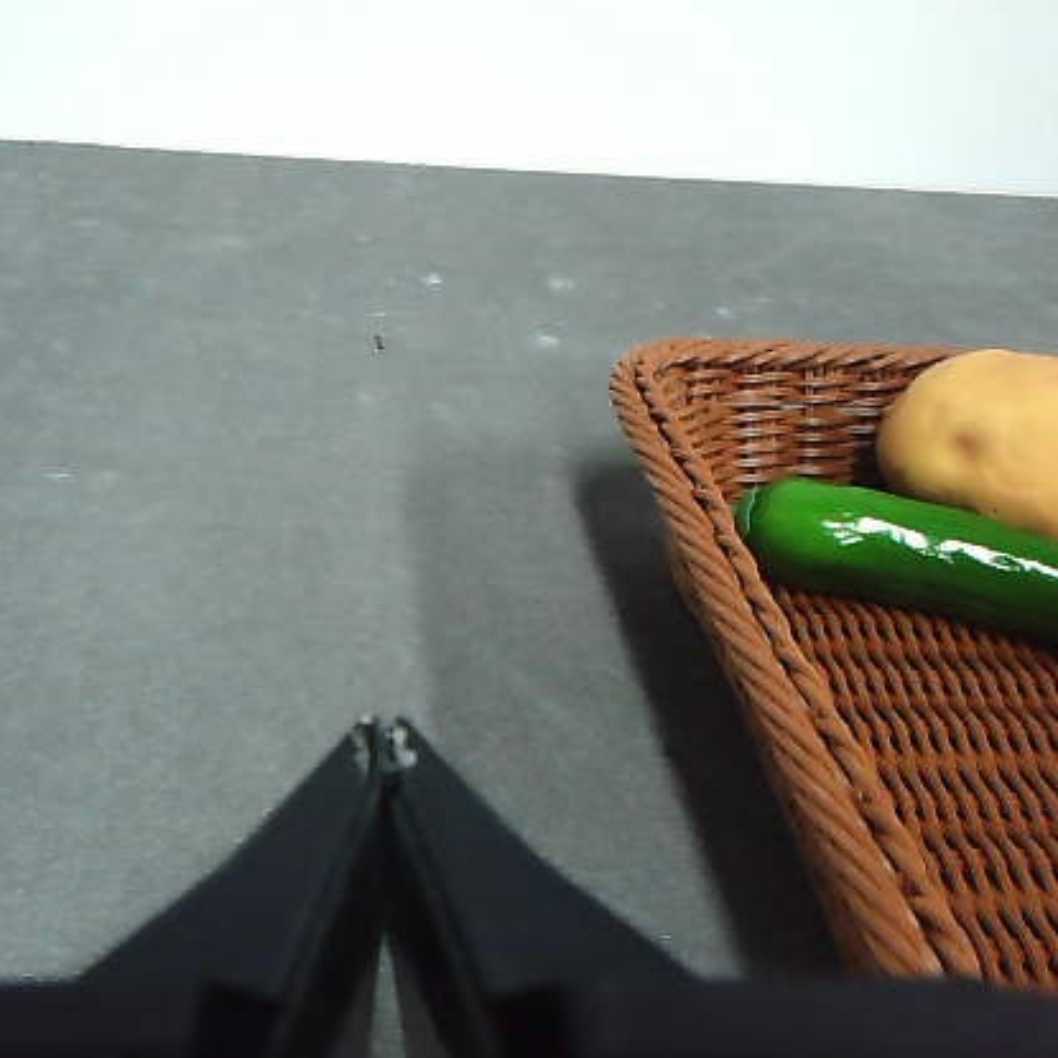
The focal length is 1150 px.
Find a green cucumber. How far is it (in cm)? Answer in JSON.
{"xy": [827, 536], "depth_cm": 33.3}
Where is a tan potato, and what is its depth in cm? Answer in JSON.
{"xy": [1041, 444], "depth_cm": 32.3}
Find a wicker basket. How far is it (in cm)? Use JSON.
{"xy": [980, 789], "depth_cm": 28.2}
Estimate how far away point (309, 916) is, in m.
0.087
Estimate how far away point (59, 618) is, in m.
0.333
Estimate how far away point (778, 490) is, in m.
0.346
